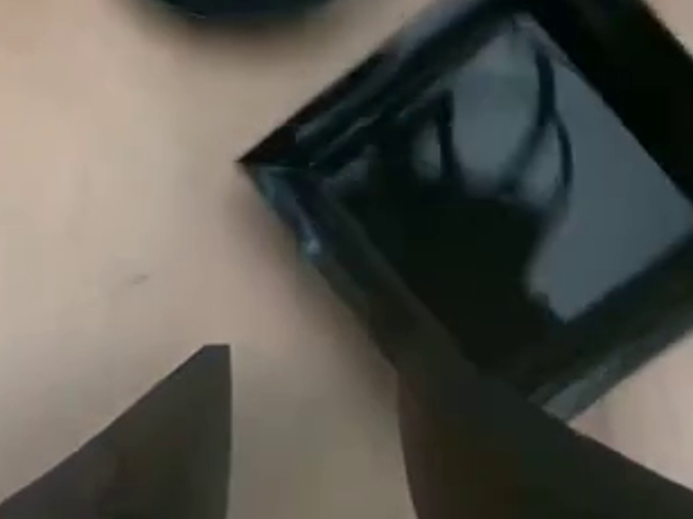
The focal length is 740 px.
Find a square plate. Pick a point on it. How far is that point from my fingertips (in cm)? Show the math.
Where the fingertips would meet: at (324, 374), depth ≈ 10.9 cm
Square plate: at (533, 197), depth ≈ 11.5 cm
Ahead = object depth - fingertip depth = 11.5 - 10.9 = 0.6 cm
Right of the fingertips ≈ 3.4 cm
Down from the fingertips ≈ -2.7 cm
Straight-line distance = √(ahead² + right² + down²) = √(0.6² + 3.4² + (-2.7)²) = 4.4 cm
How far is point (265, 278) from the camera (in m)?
0.122
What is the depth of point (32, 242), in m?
0.114
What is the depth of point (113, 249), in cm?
11.7
